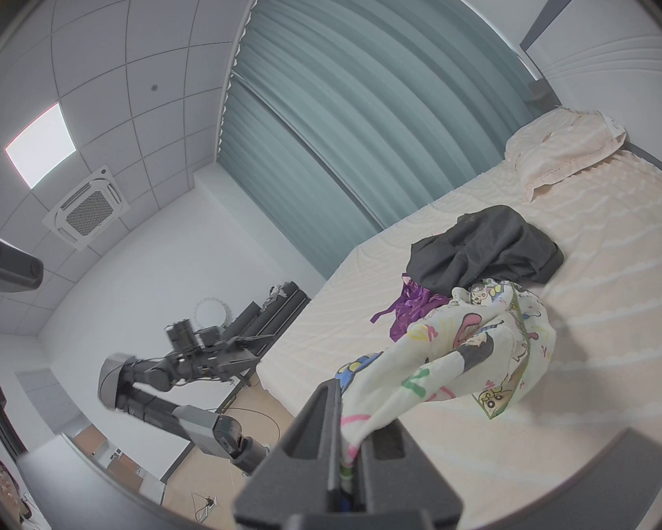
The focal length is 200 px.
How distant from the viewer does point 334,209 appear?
226.3 cm

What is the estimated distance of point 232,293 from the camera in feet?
9.785

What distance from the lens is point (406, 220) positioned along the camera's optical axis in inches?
55.75

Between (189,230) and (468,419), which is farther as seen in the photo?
(189,230)

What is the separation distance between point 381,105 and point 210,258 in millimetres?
3036

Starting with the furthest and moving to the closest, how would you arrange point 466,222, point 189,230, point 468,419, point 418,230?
point 189,230
point 418,230
point 466,222
point 468,419

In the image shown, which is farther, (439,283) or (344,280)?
(344,280)

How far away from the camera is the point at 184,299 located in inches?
104.13

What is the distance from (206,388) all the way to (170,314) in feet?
3.922

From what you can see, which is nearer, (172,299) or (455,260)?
(455,260)

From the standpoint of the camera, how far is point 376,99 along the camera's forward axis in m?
1.270

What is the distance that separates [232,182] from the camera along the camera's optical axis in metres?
3.089

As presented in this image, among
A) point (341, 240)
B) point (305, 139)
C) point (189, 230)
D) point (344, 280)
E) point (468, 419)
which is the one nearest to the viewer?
point (468, 419)

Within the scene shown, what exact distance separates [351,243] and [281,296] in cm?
134.0

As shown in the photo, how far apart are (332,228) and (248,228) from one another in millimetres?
1415

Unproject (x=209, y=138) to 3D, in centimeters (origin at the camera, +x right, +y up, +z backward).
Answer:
(-180.6, 187.1, -248.8)

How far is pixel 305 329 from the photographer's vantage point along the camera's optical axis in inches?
46.52

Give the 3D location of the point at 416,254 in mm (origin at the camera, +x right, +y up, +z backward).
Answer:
(229, 28, -519)

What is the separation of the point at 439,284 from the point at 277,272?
9.893 ft

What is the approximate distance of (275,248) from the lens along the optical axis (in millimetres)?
3159

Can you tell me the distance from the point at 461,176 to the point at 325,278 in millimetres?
2483

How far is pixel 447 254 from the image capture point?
1.458 feet

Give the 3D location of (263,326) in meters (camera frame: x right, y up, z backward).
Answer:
(-0.951, -0.848, -2.709)
